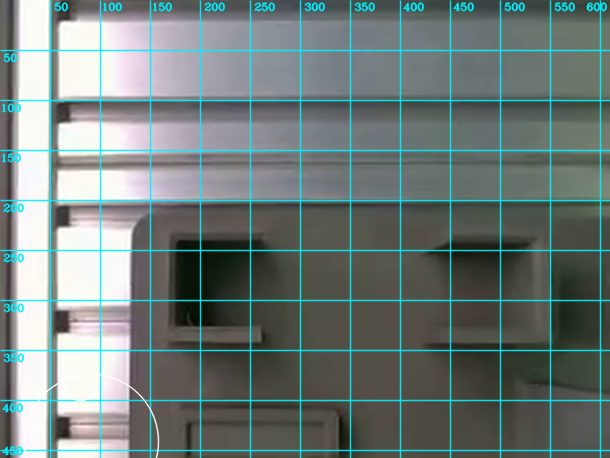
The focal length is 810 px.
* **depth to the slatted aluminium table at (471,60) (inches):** 12.7
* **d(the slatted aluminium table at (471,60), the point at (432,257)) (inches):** 3.1
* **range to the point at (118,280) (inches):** 11.9
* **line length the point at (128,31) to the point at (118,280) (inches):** 3.8
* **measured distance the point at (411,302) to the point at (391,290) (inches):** 0.3
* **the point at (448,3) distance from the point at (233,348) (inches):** 6.2
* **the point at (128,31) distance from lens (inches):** 12.4
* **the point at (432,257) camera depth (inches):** 12.0
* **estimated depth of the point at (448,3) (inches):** 12.8
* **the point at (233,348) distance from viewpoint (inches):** 11.6
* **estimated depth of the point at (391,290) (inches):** 11.9
